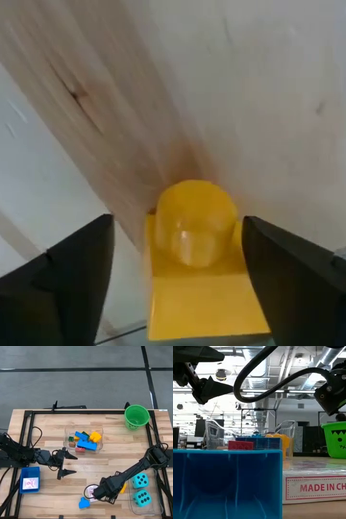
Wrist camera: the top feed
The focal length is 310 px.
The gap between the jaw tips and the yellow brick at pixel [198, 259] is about 1.3 cm.
